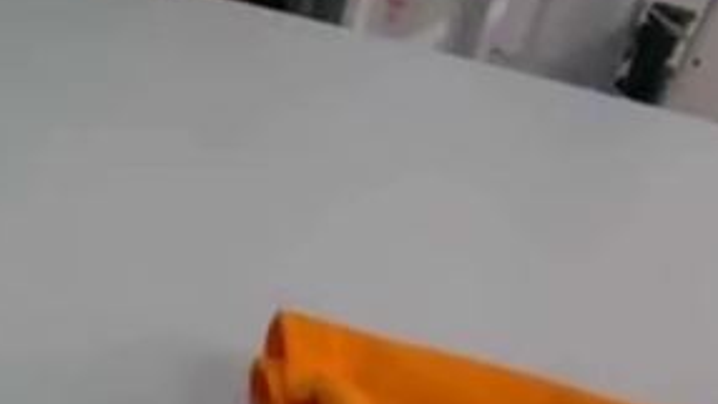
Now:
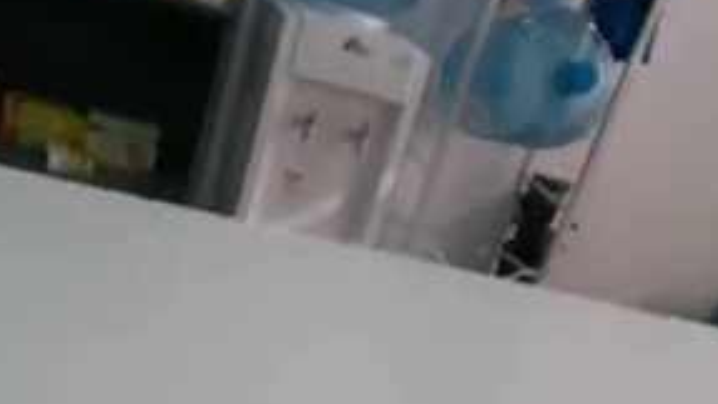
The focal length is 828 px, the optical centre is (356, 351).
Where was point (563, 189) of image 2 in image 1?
[687, 19]
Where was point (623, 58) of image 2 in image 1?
out of view
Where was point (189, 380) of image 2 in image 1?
[341, 197]
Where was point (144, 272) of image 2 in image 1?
[279, 85]
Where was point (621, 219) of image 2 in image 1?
out of view
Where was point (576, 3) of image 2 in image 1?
out of view
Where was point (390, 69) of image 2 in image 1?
out of view
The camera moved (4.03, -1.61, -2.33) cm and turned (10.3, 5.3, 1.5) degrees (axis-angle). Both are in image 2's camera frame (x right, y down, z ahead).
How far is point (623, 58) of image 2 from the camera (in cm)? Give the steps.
Match in image 1: out of view, so can't triangulate
Depth by eye ≈ 168.0 cm
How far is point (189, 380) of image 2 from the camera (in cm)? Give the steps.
Match in image 1: (341, 197)
Lens distortion: small
Without the rotation = (341, 197) rotated by (-10.3, -5.3, -1.5) degrees = (263, 349)
Shift in x = 263 − 189 = 74 px
Pixels from centre = 263 − 356 = -93 px
Depth = (focal length × move right − pixels from centre × move ahead) ÷ shift = (828 × 4.03 − (-93) × (-2.33)) ÷ 74 = (3336.84 − 216.69) ÷ 74 = 3120.15 ÷ 74 = 42.2 cm
